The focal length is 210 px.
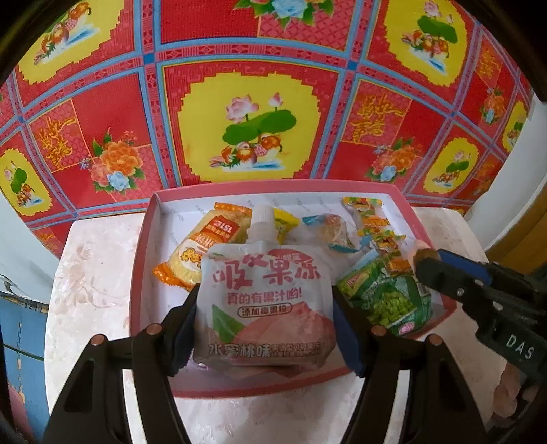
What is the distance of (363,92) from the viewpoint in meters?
0.13

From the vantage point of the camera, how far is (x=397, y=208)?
22.6 cm

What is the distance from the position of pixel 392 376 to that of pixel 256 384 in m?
0.11

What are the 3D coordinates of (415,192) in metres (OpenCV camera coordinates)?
(0.222, -0.059, 0.247)

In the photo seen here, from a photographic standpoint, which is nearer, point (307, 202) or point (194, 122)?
point (194, 122)

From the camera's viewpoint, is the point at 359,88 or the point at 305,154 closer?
the point at 359,88

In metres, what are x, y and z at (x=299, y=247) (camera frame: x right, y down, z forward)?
(0.020, 0.008, 0.120)

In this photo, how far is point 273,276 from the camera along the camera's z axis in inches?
4.10

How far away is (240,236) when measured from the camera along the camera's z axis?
17.4 cm

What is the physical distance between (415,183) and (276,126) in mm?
215

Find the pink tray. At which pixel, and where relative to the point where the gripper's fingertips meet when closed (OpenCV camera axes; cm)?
(137, 273), offset (-9.6, -0.4, 0.5)

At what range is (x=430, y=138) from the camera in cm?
16.8

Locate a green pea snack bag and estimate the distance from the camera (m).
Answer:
(386, 297), 0.135 m

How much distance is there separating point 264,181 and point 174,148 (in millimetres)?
91

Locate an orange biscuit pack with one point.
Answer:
[202, 249]

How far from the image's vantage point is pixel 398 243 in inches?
7.27

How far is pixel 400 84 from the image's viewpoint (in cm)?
12.1

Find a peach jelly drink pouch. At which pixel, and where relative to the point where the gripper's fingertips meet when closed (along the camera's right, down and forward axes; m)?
[265, 307], offset (0.000, 0.001, -0.036)

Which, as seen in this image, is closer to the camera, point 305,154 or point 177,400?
point 177,400

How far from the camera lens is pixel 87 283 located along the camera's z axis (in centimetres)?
14.5

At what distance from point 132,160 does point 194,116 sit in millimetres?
70

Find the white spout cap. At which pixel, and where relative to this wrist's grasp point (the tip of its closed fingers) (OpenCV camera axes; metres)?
(262,219), offset (-0.001, -0.043, 0.001)
